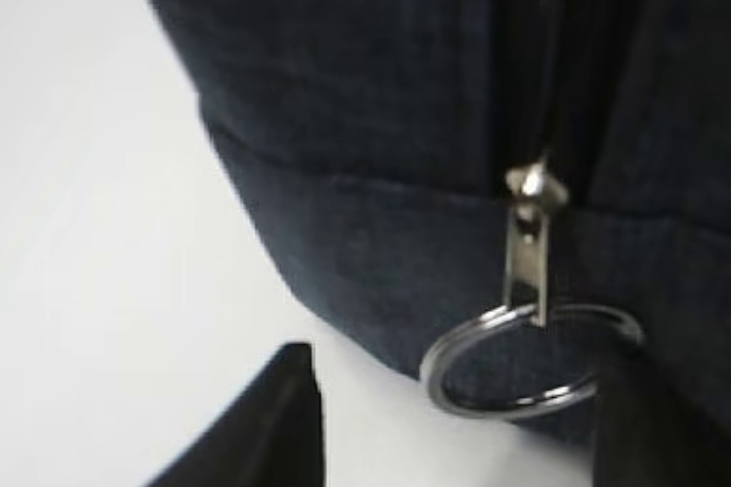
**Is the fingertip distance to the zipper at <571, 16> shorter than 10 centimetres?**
yes

